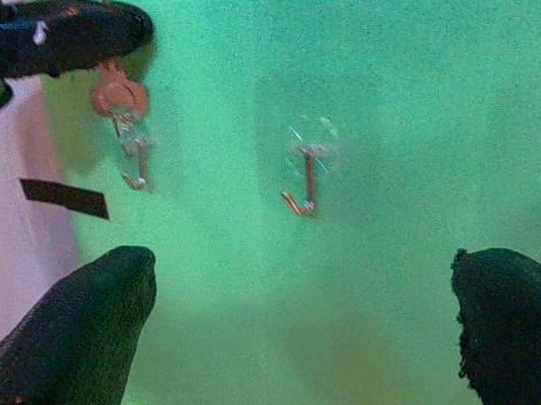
Prompt: For this image, is pixel 201,233 less than 10 cm away from the camera? (yes/no)
Response: no

Prompt: Let me know the depth of the key. Report lengths in cm. Just the number.
Response: 23.0

Prompt: For this image, is pixel 530,221 less than 22 cm away from the camera? (yes/no)
Response: yes

